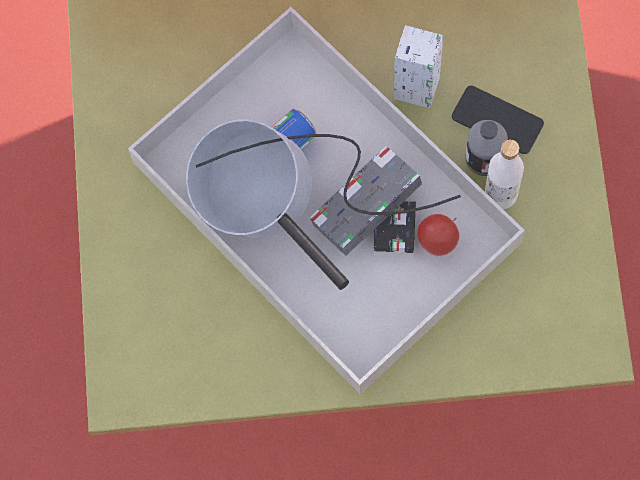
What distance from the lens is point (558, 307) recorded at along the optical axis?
3.076 m

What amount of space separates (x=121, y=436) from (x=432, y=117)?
1053 mm

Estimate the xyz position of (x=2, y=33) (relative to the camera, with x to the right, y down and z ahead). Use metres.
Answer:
(-0.736, -0.479, 4.035)

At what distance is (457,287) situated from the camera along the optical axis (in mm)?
3090

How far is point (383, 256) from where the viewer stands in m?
3.112

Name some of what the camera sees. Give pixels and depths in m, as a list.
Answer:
- pot (254,186): 3.101 m

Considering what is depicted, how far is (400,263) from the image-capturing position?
10.194ft

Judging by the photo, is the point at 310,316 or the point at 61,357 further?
the point at 61,357

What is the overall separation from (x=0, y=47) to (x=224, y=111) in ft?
3.323

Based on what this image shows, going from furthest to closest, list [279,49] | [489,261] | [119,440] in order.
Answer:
1. [119,440]
2. [279,49]
3. [489,261]

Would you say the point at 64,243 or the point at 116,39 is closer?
the point at 116,39

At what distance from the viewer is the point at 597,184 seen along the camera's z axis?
3.144 m

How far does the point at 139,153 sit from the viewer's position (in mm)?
3155

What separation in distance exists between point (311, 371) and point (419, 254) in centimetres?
28.7

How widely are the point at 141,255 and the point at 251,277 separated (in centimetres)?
21.7

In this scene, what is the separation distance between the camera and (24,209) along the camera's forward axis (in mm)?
3900

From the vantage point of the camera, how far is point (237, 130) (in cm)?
307.2

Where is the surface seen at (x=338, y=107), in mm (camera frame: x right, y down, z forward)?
(34, -244, 3203)
